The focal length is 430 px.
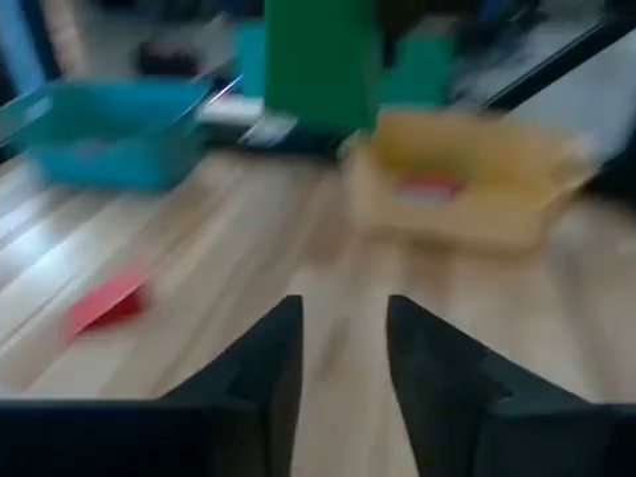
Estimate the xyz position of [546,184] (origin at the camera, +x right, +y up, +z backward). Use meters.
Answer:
(0.231, 0.054, -0.438)

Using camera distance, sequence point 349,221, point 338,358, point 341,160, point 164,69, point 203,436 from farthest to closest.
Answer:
point 164,69
point 341,160
point 349,221
point 338,358
point 203,436

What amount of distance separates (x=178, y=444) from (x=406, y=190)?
16.30 inches

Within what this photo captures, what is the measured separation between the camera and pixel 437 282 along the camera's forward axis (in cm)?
36.3

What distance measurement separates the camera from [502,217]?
37.0cm

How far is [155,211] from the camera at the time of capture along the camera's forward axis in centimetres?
44.6

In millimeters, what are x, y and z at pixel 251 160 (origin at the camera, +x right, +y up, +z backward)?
(-85, 98, -544)

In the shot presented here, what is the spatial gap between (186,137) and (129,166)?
69 millimetres

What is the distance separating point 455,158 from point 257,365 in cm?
45.3

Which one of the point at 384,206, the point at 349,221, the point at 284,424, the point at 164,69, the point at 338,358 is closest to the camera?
the point at 284,424

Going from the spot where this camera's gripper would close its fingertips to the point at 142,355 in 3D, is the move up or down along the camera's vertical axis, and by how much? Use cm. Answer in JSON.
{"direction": "down", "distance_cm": 6.1}

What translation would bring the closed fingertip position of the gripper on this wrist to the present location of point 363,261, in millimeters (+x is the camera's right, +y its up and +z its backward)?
(32, -1, -275)

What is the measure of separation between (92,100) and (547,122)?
569 millimetres

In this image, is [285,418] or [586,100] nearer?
[285,418]

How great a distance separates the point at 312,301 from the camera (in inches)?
13.43

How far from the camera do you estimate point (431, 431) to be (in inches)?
3.03

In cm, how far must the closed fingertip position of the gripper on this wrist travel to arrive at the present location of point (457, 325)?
24.1

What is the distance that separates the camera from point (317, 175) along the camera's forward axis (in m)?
0.517

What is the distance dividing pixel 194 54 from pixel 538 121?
118.82 inches

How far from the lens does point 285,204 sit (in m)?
0.461

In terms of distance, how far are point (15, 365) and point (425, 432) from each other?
1.009 feet

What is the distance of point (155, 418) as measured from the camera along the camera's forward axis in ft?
0.111

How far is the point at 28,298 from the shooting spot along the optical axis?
33.6 centimetres

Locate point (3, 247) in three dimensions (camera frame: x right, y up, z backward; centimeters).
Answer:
(-29.2, -0.8, -38.9)

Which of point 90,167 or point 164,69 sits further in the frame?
point 164,69

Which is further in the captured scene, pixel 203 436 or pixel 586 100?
pixel 586 100

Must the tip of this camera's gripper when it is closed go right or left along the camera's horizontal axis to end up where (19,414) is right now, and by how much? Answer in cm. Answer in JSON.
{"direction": "left", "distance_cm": 3.2}
